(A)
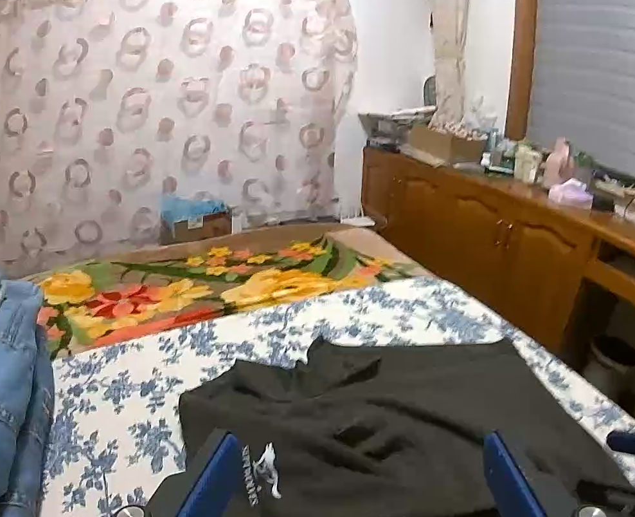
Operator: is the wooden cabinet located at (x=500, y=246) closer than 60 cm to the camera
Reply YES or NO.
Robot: NO
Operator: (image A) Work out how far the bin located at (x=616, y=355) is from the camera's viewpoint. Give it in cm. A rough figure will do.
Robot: 127
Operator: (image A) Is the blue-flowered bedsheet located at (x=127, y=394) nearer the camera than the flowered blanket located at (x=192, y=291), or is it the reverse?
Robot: blue-flowered bedsheet
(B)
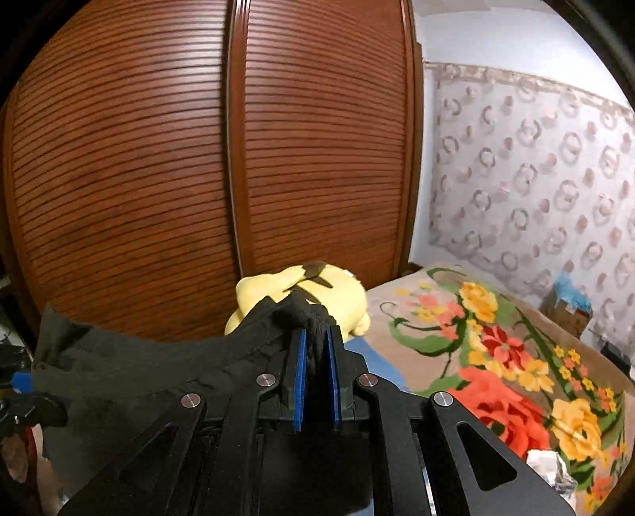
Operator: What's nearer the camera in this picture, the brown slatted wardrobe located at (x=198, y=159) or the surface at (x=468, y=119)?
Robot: brown slatted wardrobe located at (x=198, y=159)
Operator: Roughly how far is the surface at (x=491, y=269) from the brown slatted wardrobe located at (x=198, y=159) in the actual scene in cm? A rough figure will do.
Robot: 169
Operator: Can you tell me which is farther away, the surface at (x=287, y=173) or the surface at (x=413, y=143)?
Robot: surface at (x=413, y=143)
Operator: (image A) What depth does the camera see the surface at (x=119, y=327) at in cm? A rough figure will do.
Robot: 93
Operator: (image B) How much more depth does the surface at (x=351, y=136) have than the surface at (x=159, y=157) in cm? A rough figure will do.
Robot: 29
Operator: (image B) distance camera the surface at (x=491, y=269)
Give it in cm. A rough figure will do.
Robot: 132
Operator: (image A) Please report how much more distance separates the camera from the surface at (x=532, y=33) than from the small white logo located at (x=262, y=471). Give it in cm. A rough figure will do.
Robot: 133
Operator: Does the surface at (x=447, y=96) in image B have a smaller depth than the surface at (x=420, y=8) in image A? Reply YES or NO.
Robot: YES
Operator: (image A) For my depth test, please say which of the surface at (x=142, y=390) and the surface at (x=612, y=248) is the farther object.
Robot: surface at (x=612, y=248)
